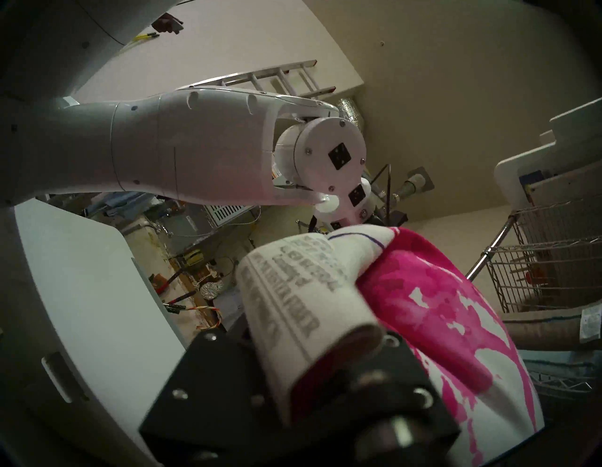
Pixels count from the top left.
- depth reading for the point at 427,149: 2.3 m
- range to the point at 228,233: 2.5 m
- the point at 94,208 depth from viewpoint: 1.4 m
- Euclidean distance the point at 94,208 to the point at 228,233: 1.3 m
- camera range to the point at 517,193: 0.7 m
